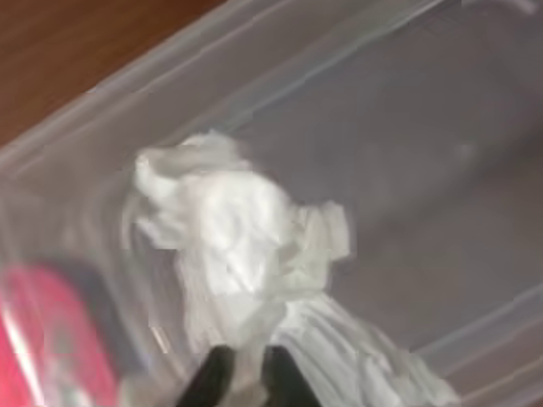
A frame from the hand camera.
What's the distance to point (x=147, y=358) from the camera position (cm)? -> 30.5
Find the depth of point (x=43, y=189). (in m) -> 0.262
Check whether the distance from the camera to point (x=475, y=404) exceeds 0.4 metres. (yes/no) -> no
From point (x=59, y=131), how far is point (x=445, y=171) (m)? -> 0.202
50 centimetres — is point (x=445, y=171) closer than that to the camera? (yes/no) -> yes
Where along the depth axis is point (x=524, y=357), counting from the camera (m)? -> 0.284
